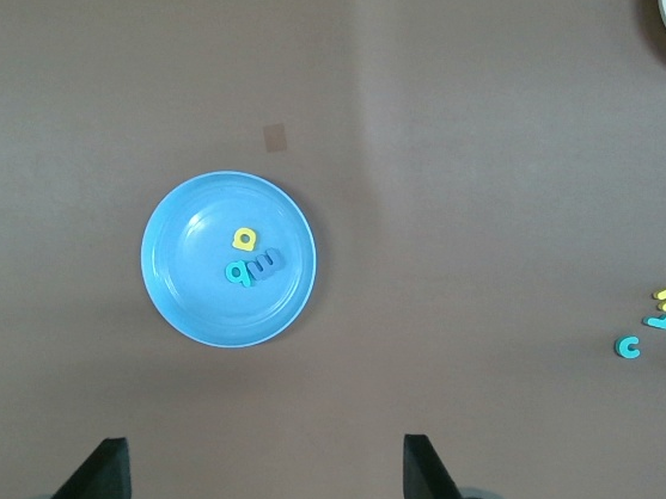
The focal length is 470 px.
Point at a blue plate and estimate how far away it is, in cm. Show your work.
Location: (196, 276)
Opposite edges: (141, 259), (316, 259)
Apparent size = 316 − 141 = 175 px
True size ≈ 19.8 cm
Depth = focal length × true size / apparent size = 470 × 19.8 / 175 = 53.2 cm
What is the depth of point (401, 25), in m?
0.499
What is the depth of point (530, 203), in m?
0.510
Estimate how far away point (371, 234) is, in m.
0.526
